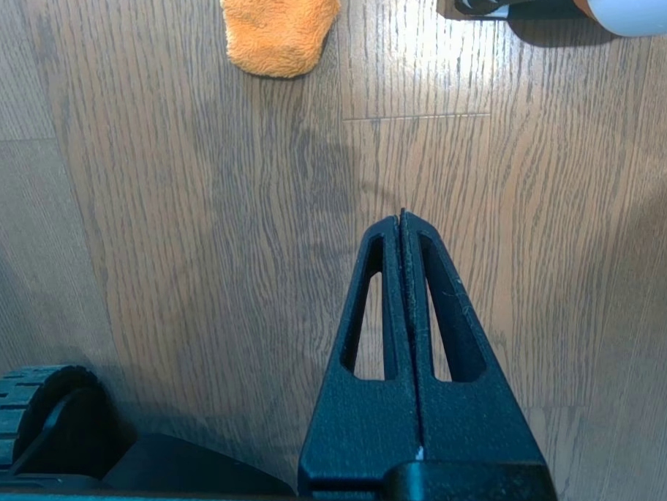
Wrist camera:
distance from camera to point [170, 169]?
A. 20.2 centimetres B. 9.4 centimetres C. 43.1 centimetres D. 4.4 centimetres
C
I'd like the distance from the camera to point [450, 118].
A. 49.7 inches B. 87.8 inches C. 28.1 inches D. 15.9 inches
D
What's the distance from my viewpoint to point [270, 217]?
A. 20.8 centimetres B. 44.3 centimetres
B
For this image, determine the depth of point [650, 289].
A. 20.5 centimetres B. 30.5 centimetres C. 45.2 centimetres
C
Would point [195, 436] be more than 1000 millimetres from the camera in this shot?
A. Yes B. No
B
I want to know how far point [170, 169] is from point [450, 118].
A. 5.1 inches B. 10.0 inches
B
